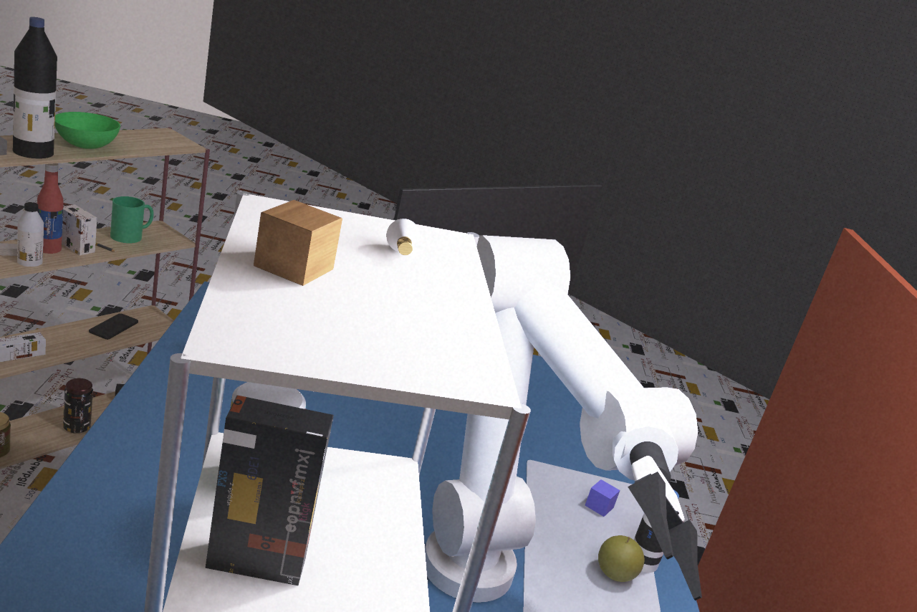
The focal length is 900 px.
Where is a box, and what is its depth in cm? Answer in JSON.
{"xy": [267, 489], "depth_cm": 79.2}
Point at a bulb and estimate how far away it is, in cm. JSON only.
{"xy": [402, 236], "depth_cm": 83.1}
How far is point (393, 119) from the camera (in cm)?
487.8
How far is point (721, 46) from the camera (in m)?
3.652
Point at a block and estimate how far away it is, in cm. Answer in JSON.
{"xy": [297, 241], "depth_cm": 72.9}
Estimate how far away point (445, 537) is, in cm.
129.1
